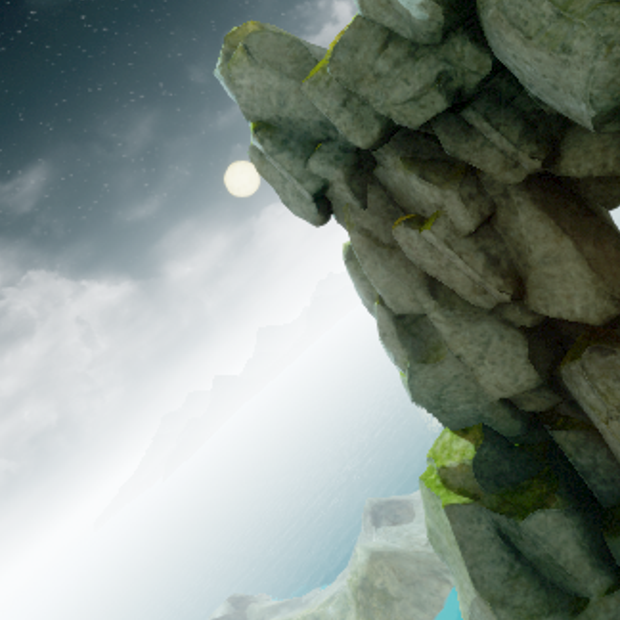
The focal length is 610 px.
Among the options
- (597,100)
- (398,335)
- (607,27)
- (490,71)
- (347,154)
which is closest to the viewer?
(607,27)

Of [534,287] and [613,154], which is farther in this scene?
[534,287]

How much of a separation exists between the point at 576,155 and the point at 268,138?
8.36 meters

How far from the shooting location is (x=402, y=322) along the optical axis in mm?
18612

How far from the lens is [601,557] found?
56.7 feet

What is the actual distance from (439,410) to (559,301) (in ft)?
18.6

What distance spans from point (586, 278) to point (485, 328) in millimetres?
3081

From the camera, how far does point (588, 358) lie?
16.3 m

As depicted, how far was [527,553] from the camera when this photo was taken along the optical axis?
17.9 m

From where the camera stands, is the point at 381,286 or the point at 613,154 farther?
the point at 381,286

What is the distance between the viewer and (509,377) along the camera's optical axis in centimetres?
1738

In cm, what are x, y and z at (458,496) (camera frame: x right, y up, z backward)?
(432, -540, -1853)

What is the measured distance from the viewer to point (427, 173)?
602 inches

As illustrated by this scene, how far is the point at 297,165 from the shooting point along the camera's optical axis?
1751 cm

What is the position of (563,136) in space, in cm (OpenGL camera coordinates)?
(527, 366, -1300)

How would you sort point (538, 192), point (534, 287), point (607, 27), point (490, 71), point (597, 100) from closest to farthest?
point (607, 27)
point (597, 100)
point (490, 71)
point (538, 192)
point (534, 287)

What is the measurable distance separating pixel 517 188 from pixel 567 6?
18.0 feet

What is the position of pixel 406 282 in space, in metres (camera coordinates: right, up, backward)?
(2.73, 0.86, -17.62)

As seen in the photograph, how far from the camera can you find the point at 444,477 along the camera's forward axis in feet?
62.8

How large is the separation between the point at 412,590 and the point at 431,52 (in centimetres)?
4587

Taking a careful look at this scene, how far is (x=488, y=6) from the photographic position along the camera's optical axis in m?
10.3

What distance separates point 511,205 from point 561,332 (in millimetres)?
4486

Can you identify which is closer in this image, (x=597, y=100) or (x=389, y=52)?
(x=597, y=100)
